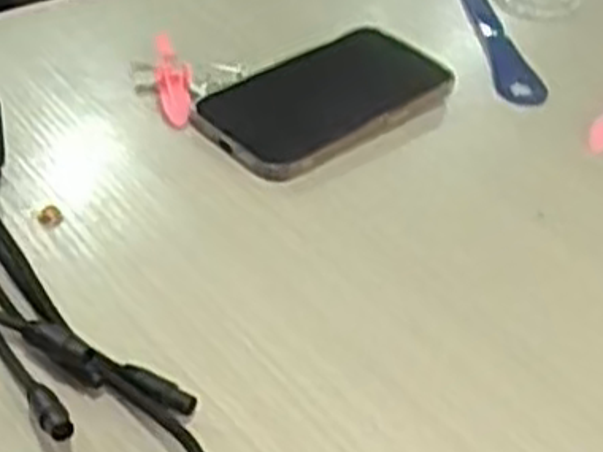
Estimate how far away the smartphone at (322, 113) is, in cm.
56.5
